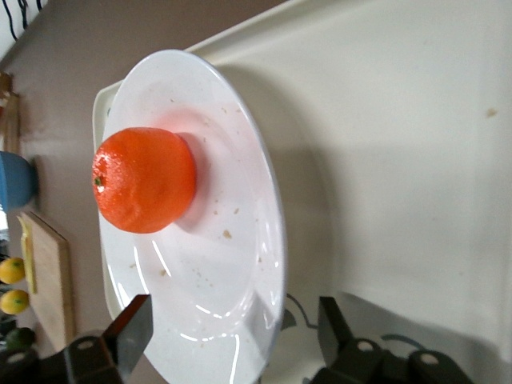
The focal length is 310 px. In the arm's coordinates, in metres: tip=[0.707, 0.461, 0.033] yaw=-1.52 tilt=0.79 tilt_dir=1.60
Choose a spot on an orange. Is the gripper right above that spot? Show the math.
Orange: pixel (142, 166)
Where the gripper would land: (256, 297)
Error right in the image ≈ -0.061 m
Error up in the image ≈ 0.074 m
Image right, in the arm's axes = (cos(yaw), sin(yaw)) = (cos(-1.52), sin(-1.52)) = (0.051, -0.999)
Image up, in the arm's axes = (-sin(yaw), cos(yaw)) = (0.999, 0.051)
Move = error right · image right + error up · image up = -0.061 · (0.051, -0.999) + 0.074 · (0.999, 0.051) = (0.071, 0.065) m
Goal = tip + move = (0.707, 0.461) + (0.071, 0.065) = (0.778, 0.526) m
Length of the move = √(0.071² + 0.065²) = 0.096 m
Lined up (within 0.02 m)? 0.096 ≥ 0.02, so no
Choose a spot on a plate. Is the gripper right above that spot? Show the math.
Plate: pixel (212, 270)
Where the gripper would land: (256, 297)
Error right in the image ≈ -0.049 m
Error up in the image ≈ 0.002 m
Image right, in the arm's axes = (cos(yaw), sin(yaw)) = (cos(-1.52), sin(-1.52)) = (0.051, -0.999)
Image up, in the arm's axes = (-sin(yaw), cos(yaw)) = (0.999, 0.051)
Move = error right · image right + error up · image up = -0.049 · (0.051, -0.999) + 0.002 · (0.999, 0.051) = (-0.001, 0.049) m
Goal = tip + move = (0.707, 0.461) + (-0.001, 0.049) = (0.706, 0.510) m
Length of the move = √((-0.001)² + 0.049²) = 0.049 m
Lined up (within 0.02 m)? 0.049 ≥ 0.02, so no
